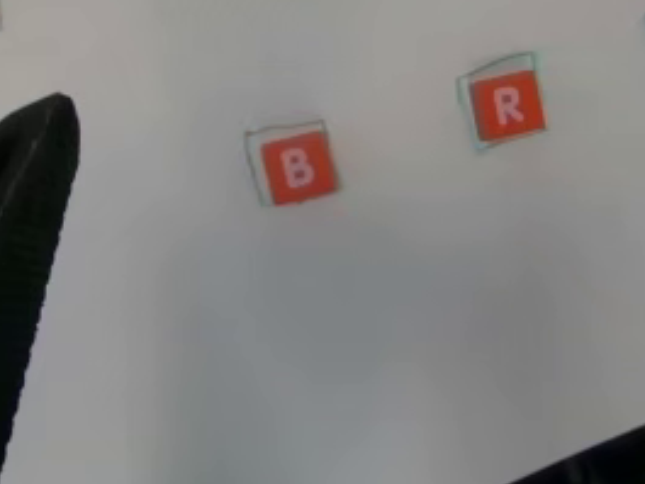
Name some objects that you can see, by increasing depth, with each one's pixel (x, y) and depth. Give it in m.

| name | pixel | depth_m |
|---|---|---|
| red letter cube | [298, 169] | 0.368 |
| red letter cube | [507, 105] | 0.383 |

